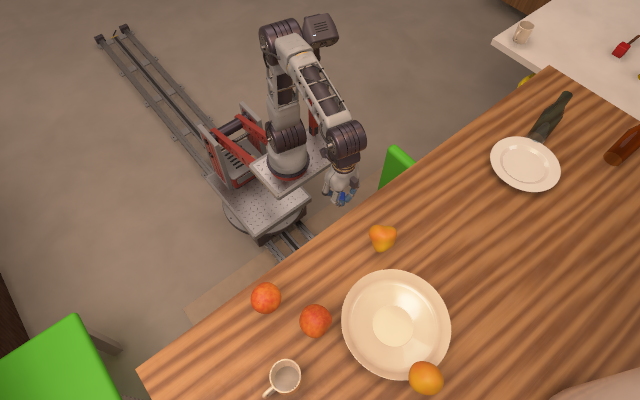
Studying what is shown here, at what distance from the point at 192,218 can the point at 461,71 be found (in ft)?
7.690

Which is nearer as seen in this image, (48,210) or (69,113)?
(48,210)

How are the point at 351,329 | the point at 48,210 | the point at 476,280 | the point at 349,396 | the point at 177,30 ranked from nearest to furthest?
the point at 349,396
the point at 351,329
the point at 476,280
the point at 48,210
the point at 177,30

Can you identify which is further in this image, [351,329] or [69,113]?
[69,113]

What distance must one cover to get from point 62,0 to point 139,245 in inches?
106.78

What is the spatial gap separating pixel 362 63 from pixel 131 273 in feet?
7.500

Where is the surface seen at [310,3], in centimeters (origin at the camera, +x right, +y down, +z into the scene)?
(-8.6, -178.2, 365.5)

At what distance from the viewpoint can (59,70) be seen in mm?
3171

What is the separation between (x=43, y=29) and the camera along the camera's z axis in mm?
3426

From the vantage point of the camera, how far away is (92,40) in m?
3.360

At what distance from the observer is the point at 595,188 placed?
1491mm

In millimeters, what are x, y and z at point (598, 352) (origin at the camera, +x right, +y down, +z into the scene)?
(823, 451, 1192)

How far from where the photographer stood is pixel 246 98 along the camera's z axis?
3.037 metres

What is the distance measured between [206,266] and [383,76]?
1972 mm

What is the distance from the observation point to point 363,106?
9.870 ft

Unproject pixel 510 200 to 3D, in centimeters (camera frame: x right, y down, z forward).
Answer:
(69.0, 0.2, 146.0)

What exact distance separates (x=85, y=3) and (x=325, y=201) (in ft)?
9.734

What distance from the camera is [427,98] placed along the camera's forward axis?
305.8cm

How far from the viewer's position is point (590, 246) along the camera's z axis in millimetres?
1369

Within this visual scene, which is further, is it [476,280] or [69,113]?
[69,113]

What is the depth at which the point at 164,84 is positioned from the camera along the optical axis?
10.184ft

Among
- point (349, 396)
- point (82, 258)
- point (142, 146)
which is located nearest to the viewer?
point (349, 396)

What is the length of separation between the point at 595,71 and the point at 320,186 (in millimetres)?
1623
